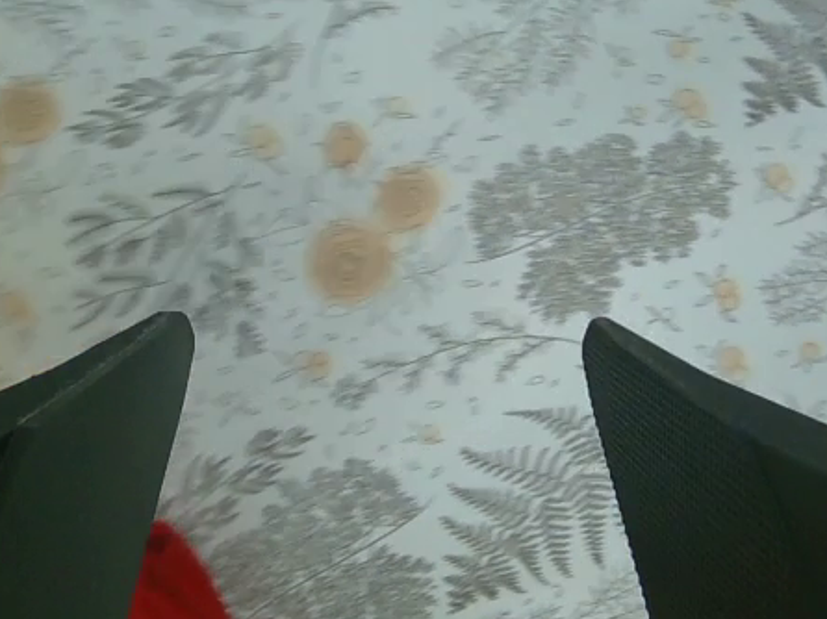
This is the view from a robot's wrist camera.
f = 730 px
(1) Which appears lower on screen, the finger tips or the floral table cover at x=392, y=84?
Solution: the finger tips
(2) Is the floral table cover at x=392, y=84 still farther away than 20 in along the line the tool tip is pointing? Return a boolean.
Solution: false
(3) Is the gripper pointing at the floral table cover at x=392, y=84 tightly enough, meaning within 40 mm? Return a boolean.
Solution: false
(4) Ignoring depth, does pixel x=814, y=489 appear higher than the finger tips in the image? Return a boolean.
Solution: false
